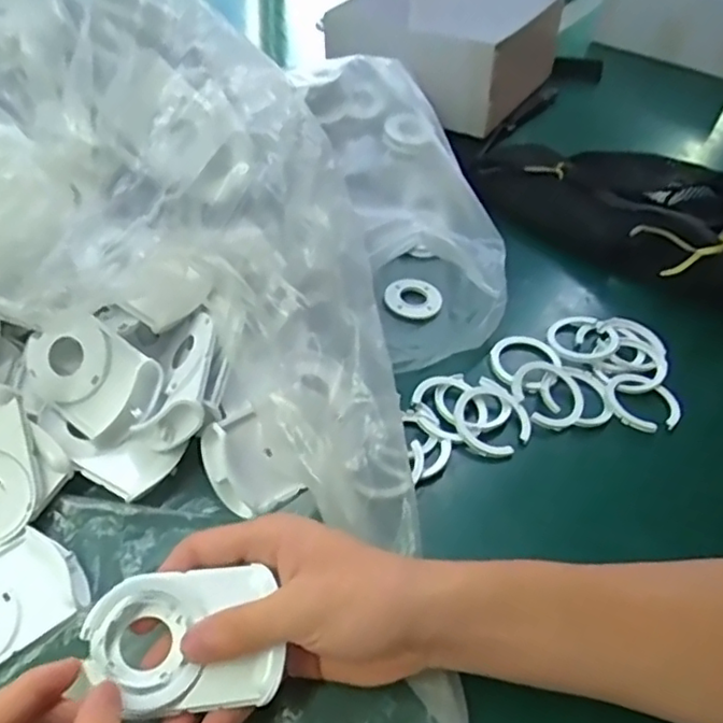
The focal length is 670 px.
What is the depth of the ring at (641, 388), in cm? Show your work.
Endpoints: (605, 386), (679, 421)
True span: about 5.7 cm
Span in pixels = sqrt((679 - 605)^2 + (421 - 386)^2) = 82 px
Distance from the camera = focal length * true span / span in pixels = 670 * 5.7 / 82 = 46.6 cm
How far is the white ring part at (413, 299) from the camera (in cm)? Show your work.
Endpoints: (383, 300), (443, 300)
True span: about 4.7 cm
Span in pixels = 443 - 383 = 60 px
Distance from the camera = focal length * true span / span in pixels = 670 * 4.7 / 60 = 52.5 cm
